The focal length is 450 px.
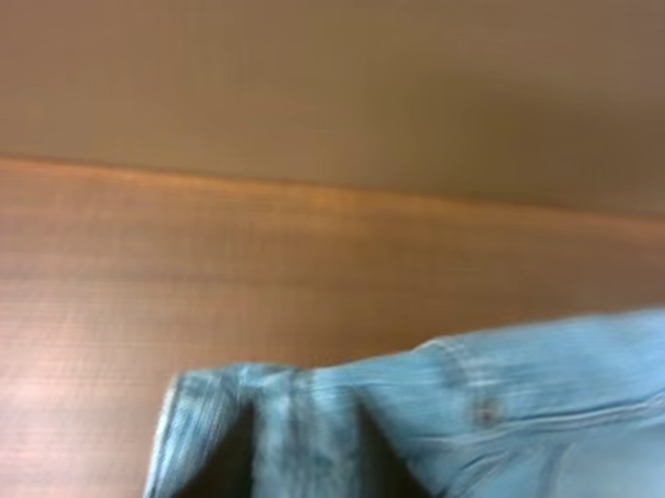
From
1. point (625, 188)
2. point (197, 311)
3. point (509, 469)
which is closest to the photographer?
point (509, 469)

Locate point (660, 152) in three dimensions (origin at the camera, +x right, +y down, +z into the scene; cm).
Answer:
(23.6, -6.9, 33.4)

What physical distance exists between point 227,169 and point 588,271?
315 mm

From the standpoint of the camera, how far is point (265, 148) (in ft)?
1.114

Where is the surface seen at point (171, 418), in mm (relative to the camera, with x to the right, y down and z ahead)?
(-110, 116, 300)

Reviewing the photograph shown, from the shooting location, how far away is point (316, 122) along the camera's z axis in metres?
0.312

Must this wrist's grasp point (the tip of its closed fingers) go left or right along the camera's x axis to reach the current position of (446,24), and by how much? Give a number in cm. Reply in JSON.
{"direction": "right", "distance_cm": 6.6}

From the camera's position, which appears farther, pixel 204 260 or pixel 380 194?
pixel 380 194

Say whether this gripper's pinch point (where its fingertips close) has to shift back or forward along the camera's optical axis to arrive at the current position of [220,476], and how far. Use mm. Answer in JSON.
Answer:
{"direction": "back", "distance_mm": 35}

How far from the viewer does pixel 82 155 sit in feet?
1.156

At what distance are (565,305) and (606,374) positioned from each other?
0.063 m

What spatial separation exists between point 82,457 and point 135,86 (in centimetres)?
24.4

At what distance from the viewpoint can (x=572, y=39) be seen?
24.6 cm

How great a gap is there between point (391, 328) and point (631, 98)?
8.55 inches

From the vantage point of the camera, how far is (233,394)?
0.311m

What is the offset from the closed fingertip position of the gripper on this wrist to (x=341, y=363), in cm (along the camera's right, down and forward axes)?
(1.2, 5.0, 23.7)

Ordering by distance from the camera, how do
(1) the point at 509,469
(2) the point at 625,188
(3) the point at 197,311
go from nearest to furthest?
(1) the point at 509,469
(3) the point at 197,311
(2) the point at 625,188

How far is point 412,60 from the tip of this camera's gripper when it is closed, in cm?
22.4

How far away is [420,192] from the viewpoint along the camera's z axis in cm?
39.3

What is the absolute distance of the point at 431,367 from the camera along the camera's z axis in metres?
0.318

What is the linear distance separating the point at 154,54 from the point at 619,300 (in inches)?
15.60

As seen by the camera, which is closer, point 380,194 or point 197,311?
point 197,311

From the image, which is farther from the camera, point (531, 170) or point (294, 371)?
point (531, 170)

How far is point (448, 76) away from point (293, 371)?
22.1 centimetres

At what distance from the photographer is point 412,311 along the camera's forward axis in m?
0.355

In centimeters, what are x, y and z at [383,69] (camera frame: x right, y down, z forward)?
(3.0, -10.6, 26.7)

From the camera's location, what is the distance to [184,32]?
244mm
